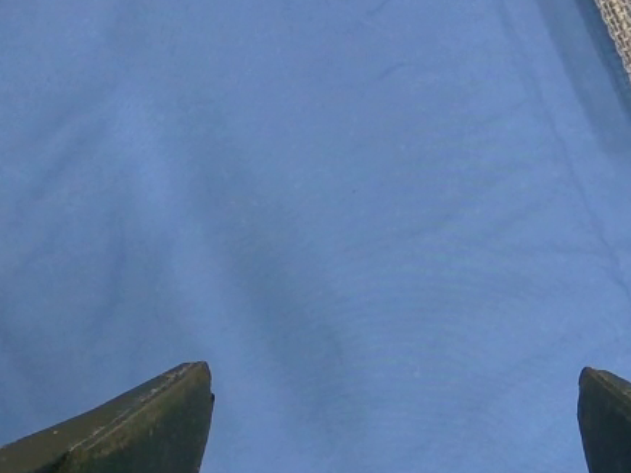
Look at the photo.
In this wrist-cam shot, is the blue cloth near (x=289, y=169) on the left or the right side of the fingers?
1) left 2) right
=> 1
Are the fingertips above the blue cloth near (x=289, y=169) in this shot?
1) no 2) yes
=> 1
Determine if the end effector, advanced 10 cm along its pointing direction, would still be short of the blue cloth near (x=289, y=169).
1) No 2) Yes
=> 2
